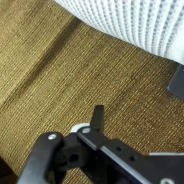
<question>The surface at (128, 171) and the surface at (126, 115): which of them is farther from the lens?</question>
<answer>surface at (126, 115)</answer>
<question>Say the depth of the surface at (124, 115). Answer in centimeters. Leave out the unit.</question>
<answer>24.9</answer>
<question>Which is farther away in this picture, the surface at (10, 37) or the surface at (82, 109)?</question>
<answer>surface at (10, 37)</answer>
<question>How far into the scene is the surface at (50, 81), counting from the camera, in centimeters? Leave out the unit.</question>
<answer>28.2</answer>
